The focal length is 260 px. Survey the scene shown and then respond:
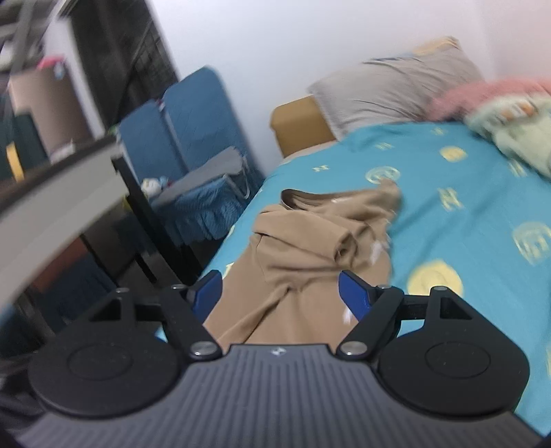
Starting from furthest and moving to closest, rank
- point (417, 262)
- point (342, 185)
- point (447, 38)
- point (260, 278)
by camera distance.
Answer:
point (447, 38) > point (342, 185) > point (260, 278) > point (417, 262)

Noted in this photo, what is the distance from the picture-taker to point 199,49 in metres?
1.054

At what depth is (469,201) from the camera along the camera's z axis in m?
0.335

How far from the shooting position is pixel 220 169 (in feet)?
3.408

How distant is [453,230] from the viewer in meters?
0.300

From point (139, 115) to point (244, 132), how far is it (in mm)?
674

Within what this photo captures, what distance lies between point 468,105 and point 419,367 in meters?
0.775

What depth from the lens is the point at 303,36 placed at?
2.996 ft

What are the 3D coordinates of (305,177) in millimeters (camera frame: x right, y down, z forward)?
(70, -98, 683)

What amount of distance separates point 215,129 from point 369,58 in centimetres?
80.3

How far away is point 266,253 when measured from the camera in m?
0.356

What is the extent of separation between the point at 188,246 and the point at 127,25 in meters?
1.556

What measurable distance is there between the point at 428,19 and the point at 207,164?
49.47 inches

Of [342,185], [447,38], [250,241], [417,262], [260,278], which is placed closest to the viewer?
[417,262]

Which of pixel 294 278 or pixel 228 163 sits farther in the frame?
pixel 228 163

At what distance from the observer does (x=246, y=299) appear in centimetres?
33.1

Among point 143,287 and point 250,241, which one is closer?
point 250,241

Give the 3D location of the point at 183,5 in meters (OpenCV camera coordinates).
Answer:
(-0.499, -1.082, 0.925)

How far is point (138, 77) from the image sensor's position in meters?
1.313

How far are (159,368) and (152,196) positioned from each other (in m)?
1.275

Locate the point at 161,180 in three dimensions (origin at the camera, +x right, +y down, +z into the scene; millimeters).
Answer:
(-650, -188, 1295)

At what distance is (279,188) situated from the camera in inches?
27.05

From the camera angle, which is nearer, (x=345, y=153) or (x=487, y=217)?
(x=487, y=217)
